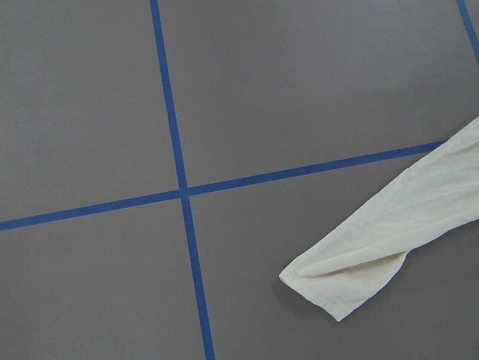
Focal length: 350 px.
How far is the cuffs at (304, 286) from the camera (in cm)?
37.7
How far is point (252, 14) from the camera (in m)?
0.453
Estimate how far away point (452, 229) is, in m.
0.403
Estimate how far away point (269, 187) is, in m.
0.411
